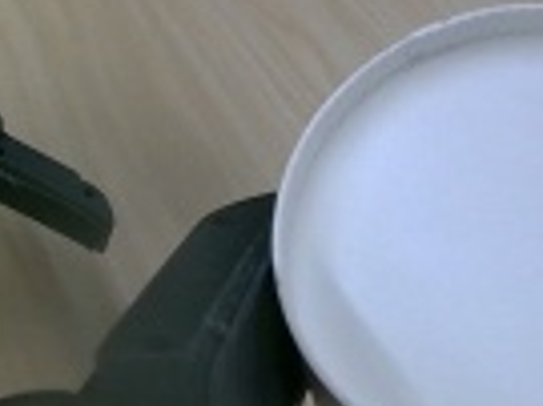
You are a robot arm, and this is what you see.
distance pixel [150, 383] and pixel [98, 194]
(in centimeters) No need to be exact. 20 centimeters
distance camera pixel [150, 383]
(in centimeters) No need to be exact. 7 centimeters
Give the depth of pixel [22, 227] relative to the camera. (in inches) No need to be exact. 14 inches
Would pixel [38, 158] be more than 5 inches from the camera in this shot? yes
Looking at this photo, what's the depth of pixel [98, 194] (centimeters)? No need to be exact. 27 centimeters
